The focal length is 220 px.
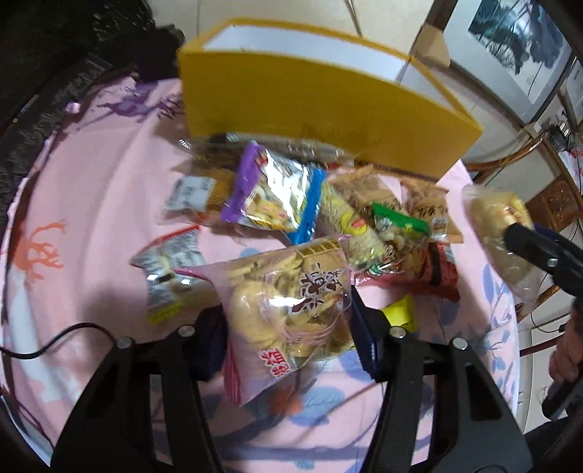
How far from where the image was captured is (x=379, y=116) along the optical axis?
0.178 metres

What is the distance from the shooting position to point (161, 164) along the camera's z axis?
205 mm

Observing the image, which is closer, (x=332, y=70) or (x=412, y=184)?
(x=332, y=70)

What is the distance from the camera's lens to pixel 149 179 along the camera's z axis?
194 mm

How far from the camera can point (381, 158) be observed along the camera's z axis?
22.9cm

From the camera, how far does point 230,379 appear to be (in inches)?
3.03

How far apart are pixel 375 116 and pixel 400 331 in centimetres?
18.4

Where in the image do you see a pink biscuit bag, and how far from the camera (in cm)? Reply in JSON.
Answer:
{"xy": [287, 309], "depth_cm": 8.8}

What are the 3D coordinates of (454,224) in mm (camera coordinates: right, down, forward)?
(173, -8, 191)

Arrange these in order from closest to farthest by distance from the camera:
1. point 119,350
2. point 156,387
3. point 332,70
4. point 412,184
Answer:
point 119,350 < point 156,387 < point 332,70 < point 412,184

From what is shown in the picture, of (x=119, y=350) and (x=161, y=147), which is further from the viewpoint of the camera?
(x=161, y=147)

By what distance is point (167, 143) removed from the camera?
220 mm

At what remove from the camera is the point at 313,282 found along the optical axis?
3.86 inches

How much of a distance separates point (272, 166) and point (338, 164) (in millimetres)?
69

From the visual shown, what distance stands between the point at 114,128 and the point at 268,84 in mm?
248

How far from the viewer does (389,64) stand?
290 mm

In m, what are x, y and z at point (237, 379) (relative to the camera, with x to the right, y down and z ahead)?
(-0.022, 0.060, 0.075)

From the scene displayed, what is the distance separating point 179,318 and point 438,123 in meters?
0.295
